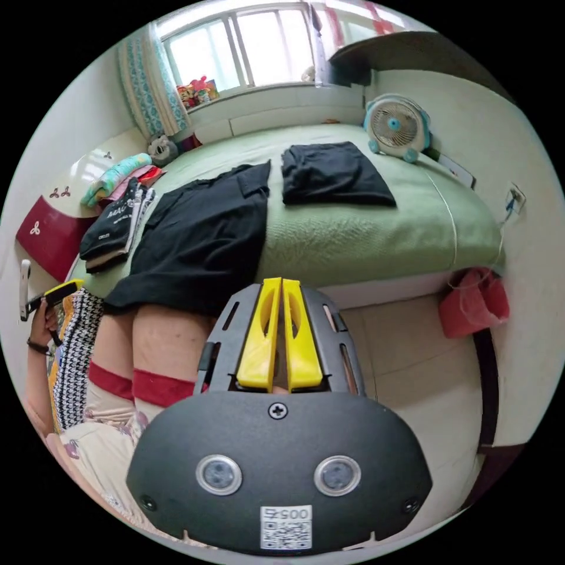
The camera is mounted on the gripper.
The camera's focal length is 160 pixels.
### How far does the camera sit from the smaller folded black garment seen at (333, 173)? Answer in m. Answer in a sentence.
The smaller folded black garment seen at (333, 173) is at a depth of 0.379 m.

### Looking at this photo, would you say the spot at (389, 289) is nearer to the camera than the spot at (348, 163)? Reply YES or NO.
NO

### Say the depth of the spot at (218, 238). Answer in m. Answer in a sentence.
Looking through the camera, the spot at (218, 238) is about 0.372 m away.

